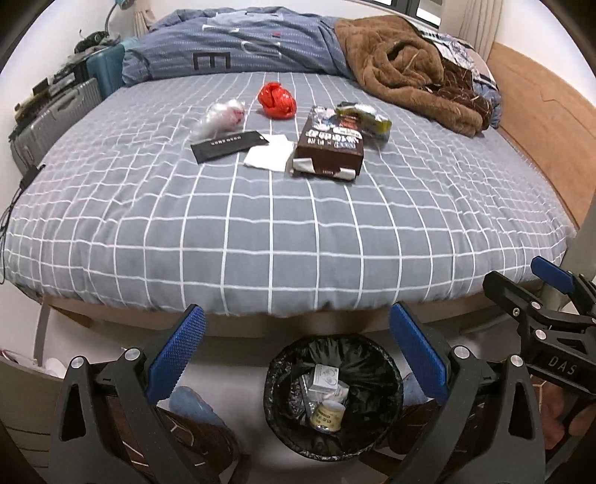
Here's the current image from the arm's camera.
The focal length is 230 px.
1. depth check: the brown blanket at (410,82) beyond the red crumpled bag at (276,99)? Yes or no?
yes
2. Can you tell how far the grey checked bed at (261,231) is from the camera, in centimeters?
24 cm
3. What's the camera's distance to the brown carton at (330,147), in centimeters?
28 cm
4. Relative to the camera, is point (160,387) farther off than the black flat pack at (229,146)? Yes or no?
no
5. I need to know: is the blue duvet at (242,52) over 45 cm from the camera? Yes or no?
yes
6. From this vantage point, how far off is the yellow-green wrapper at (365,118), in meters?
0.34 m
